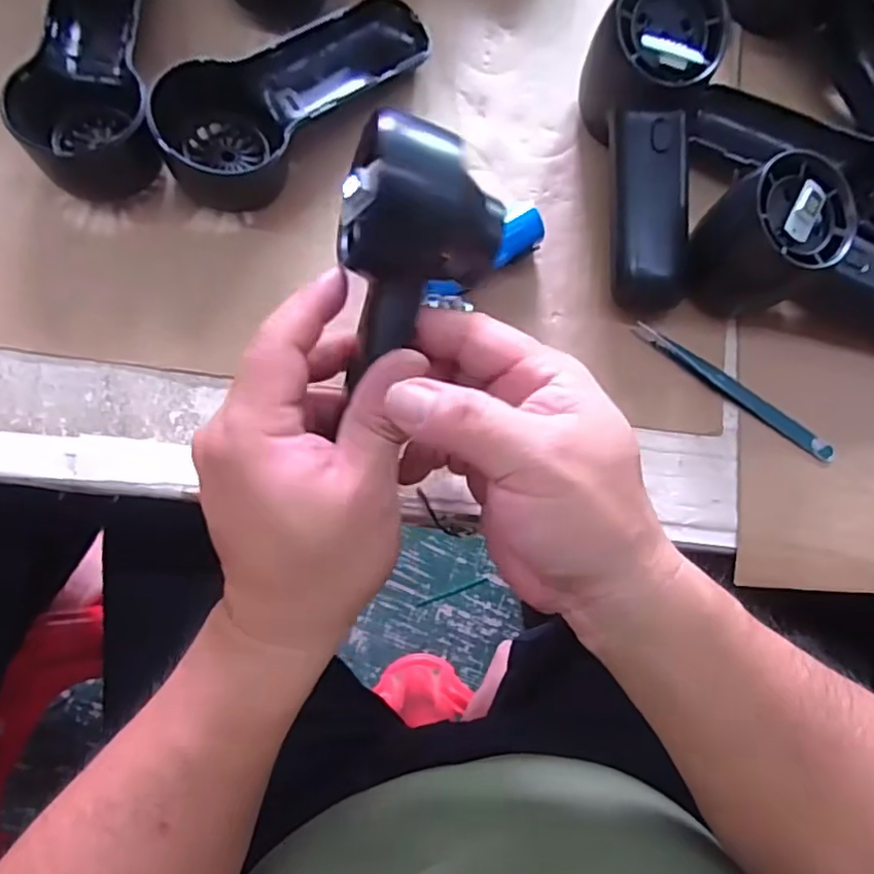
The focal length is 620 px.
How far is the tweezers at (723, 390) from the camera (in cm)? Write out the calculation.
Opposite edges: (635, 324), (832, 461)
Actual size parallel to the image plane ≈ 13.2 cm
Size in the image = √((832 − 635)² + (461 − 324)²) = 240 px
Depth = focal length × actual size / size in the image = 620 × 13.2 / 240 = 34.1 cm
